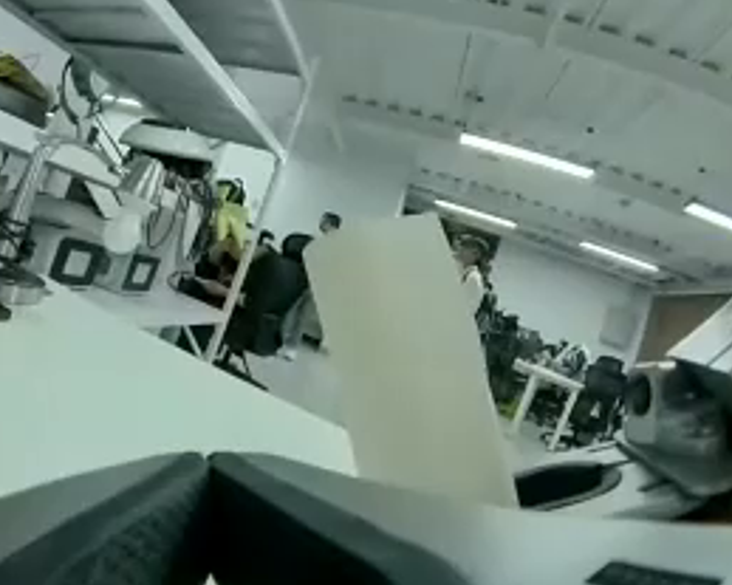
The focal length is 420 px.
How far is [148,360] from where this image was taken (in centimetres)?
51.1

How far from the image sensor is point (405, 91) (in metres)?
3.954

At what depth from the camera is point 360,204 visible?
185.33 inches

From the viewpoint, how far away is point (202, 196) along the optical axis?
4.259ft

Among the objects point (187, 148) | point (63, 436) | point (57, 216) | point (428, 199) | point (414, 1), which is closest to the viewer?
point (63, 436)

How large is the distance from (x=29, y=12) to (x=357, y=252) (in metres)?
1.422

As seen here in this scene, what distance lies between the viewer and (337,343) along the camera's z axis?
0.631 feet

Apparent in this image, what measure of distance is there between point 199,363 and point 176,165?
0.850 m

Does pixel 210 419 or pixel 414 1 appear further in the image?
pixel 414 1

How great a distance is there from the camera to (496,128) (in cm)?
425.5

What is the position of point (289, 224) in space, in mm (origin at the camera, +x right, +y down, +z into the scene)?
(-822, -751, 4701)

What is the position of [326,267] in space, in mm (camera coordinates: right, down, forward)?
(-17, -11, 193)

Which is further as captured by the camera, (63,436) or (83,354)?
(83,354)

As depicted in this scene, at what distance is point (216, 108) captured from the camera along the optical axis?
1430 millimetres

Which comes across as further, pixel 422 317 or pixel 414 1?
pixel 414 1

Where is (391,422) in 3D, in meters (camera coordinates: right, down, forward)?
(0.012, 0.053, 0.182)

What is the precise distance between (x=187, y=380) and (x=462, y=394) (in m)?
0.427

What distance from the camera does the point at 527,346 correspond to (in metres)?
5.322

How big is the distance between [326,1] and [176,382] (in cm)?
280.0

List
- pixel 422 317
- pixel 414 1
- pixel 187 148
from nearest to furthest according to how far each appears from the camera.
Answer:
pixel 422 317
pixel 187 148
pixel 414 1

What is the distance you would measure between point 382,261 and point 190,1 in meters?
1.768

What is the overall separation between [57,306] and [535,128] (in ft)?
14.167

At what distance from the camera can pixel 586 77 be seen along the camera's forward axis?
2.954m
